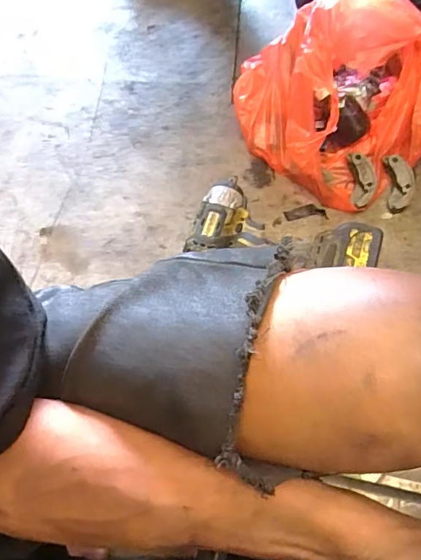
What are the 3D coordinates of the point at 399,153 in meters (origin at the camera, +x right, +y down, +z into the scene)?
(0.295, -0.198, 0.765)

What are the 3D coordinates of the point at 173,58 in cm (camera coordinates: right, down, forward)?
(-6.5, -39.1, 88.5)

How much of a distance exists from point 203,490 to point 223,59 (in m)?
0.786

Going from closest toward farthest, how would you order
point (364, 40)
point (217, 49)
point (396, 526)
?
point (396, 526) → point (364, 40) → point (217, 49)

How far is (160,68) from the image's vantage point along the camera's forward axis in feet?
2.872

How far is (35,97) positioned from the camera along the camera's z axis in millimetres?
859

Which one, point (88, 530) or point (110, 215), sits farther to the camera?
point (110, 215)

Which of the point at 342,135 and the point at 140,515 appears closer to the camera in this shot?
the point at 140,515

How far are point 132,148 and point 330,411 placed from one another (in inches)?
26.22

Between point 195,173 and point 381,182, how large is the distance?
29.2 cm

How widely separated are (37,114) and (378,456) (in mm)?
800

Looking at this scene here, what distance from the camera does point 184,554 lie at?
1.936 ft

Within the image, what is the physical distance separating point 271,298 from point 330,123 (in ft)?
1.643

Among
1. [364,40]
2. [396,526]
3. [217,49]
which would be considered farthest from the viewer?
[217,49]

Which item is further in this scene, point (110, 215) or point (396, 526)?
point (110, 215)

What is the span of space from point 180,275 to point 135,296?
3.1 cm

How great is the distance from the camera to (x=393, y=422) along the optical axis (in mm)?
231

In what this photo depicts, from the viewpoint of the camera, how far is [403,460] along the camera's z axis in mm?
248

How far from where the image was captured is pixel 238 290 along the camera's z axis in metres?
0.282

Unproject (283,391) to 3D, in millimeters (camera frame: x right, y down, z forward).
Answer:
(37, 57, 248)

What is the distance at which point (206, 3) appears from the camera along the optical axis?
0.927 meters

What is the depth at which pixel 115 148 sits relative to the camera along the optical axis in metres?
0.814

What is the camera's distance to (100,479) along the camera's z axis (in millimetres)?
273
